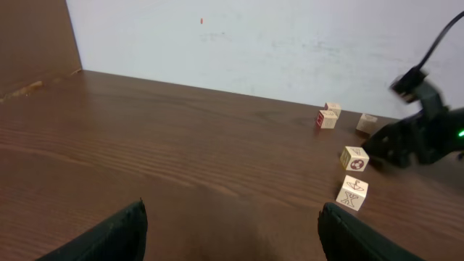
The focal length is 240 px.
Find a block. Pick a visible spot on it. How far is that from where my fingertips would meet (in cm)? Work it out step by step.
Where the fingertips would meet: at (231, 214), depth: about 9.5 cm
Block: at (353, 191), depth: about 30.6 cm
Ahead = object depth - fingertip depth = 30.6 - 9.5 = 21.1 cm
Right of the fingertips: about 15.7 cm
Down from the fingertips: about 4.6 cm
Distance = sqrt(ahead^2 + right^2 + down^2) = sqrt(21.1^2 + 15.7^2 + 4.6^2) = 26.7 cm
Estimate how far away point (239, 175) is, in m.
0.358
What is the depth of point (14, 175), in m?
0.321
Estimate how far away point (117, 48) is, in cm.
61.8
